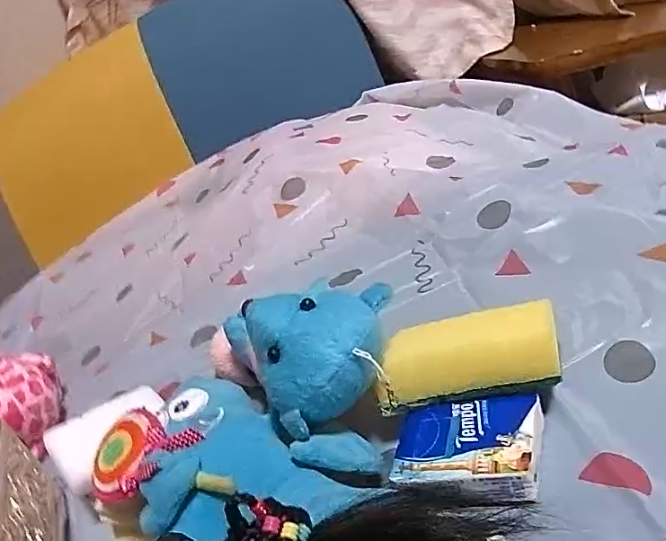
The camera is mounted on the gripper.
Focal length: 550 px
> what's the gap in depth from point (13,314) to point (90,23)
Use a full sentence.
The additional distance from the camera to point (90,23), beyond point (13,314), is 298 mm.
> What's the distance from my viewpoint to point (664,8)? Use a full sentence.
The distance from the camera to point (664,8) is 915 mm.
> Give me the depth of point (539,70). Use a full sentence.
The depth at point (539,70) is 770 mm.
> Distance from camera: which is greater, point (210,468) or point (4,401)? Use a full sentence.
From the camera's viewpoint, the farther of point (210,468) and point (4,401) is point (4,401).
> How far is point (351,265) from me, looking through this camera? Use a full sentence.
The camera sees point (351,265) at a depth of 478 mm.
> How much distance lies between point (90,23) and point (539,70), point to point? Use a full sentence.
The estimated distance from point (539,70) to point (90,23) is 919 mm.
